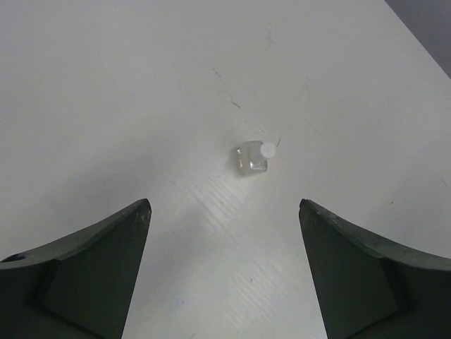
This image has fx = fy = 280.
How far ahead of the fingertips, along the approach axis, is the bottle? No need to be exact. Approximately 0.11 m
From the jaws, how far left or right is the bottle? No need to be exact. Right: 0.03 m
